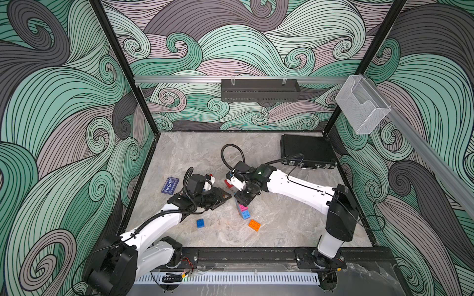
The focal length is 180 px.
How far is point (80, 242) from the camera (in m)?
0.665
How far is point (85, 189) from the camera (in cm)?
69.6
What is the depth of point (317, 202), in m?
0.477
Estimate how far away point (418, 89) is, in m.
0.661
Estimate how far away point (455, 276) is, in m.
0.554
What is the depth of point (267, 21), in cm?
78.5
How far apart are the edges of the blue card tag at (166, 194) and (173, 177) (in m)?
0.094
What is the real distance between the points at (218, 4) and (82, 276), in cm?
117.5
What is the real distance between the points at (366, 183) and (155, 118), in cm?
127.9
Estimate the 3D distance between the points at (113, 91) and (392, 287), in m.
1.439
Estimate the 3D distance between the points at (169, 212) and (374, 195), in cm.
92.9
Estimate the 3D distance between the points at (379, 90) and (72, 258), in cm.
141.5
